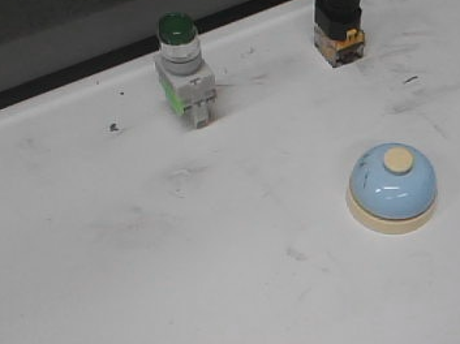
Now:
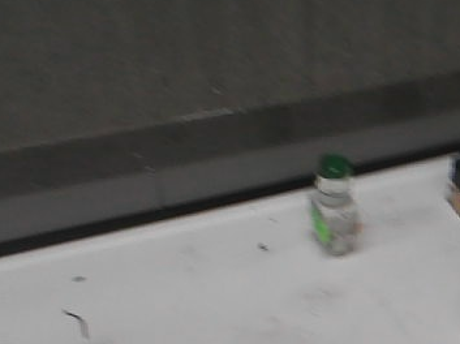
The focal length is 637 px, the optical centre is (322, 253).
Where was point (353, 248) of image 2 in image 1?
[215, 114]
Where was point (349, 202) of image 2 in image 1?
[201, 65]
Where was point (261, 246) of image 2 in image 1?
[111, 127]
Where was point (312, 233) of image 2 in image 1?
[166, 104]
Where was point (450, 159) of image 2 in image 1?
out of view
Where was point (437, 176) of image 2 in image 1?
[302, 16]
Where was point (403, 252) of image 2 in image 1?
[270, 111]
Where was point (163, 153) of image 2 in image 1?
out of view
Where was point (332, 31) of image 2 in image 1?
out of view
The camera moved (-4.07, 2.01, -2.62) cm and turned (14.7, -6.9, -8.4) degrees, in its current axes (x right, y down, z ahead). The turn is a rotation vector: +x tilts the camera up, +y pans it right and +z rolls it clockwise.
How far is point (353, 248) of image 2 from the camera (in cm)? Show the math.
In image 1: (215, 114)
Lens distortion: small
Corrected for the turn = (215, 114) rotated by (-14.7, 6.9, 8.4) degrees = (303, 272)
Disparity in x = 303 - 353 = -50 px
Pixels from centre = 303 - 322 = -19 px
Depth = (focal length * move right - pixels from centre * move ahead) / disparity = (637 * (-4.07) - (-19) * (-2.62)) / (-50) = (-2592.59 - 49.78) / (-50) = -2642.37 / (-50) = 52.8 cm
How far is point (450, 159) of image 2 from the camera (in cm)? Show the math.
In image 1: out of view, so can't triangulate
Depth: about 62.8 cm
